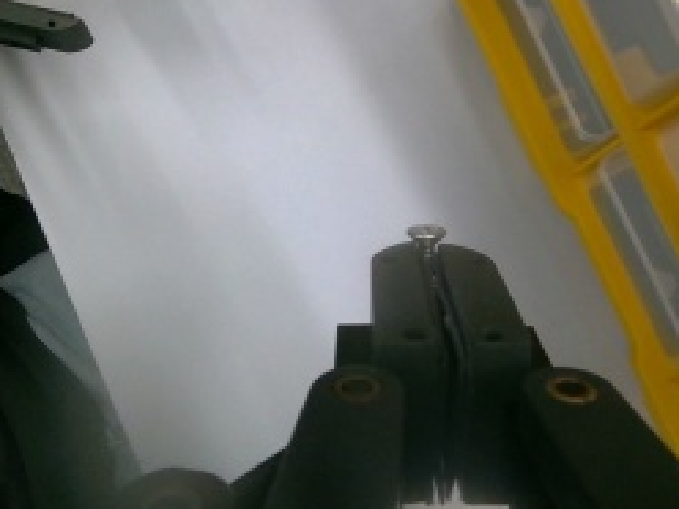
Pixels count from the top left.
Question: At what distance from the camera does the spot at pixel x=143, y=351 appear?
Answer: 14 inches

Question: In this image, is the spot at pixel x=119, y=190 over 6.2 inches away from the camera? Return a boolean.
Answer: True

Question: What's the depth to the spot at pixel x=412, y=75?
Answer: 14 inches

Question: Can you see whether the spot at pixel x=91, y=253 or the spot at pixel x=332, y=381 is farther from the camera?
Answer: The spot at pixel x=91, y=253

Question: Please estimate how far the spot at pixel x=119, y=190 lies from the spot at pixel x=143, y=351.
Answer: 4 inches

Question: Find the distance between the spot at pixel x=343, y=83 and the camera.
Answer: 14 inches

